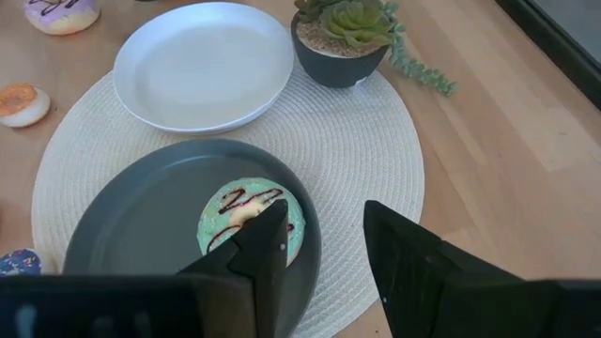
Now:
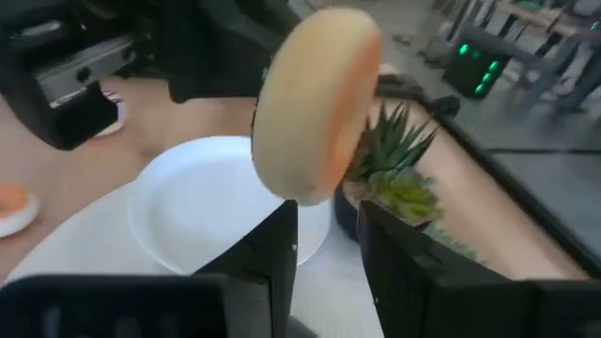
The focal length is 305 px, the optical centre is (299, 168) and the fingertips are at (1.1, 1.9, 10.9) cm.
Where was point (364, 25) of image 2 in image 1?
out of view
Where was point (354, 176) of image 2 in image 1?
[307, 18]
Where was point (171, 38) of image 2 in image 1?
out of view
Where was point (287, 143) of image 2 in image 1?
out of view
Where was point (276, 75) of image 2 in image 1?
out of view
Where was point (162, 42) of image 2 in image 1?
out of view
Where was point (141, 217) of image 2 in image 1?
[130, 95]
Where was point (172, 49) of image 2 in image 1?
out of view
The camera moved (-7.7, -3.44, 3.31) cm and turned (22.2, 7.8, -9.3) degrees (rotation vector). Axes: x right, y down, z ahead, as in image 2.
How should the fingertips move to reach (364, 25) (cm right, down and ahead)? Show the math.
In image 1: out of view, so can't triangulate
Depth by eye ~ 10.6 cm
Right of the camera = (x - centre x) * depth / focal length = (364 - 299) * 10.6 / 305 = 2.3 cm
Down from the camera = (y - centre y) * depth / focal length = (25 - 168) * 10.6 / 305 = -5.0 cm
From the fingertips = (right, down, depth) - fingertips = (2.3, -5.0, 10.6) - (1.1, 1.9, 10.9) = (1.2, -6.9, -0.3) cm
Between the fingers? no
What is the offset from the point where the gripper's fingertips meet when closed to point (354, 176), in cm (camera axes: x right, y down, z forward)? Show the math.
In image 1: (307, 18)
Lens distortion: small
Without the rotation = (307, 18) rotated by (-22.2, -7.8, 9.3) degrees = (279, 146)
Disparity in x = 279 - 354 = -75 px
Pixels from centre = 279 - 299 = -20 px
Depth = (focal length * move right - pixels from centre * move ahead) / disparity = (305 * (-7.7) - (-20) * 3.31) / (-75) = (-2348.5 - (-66.2)) / (-75) = -2282.3 / (-75) = 30.4 cm
Right of the camera = (x - centre x) * depth / focal length = (354 - 299) * 30.4 / 305 = 5.5 cm
Down from the camera = (y - centre y) * depth / focal length = (176 - 168) * 30.4 / 305 = 0.8 cm
From the fingertips = (right, down, depth) - fingertips = (5.5, 0.8, 30.4) - (1.1, 1.9, 10.9) = (4.4, -1.1, 19.5) cm
Between the fingers? no
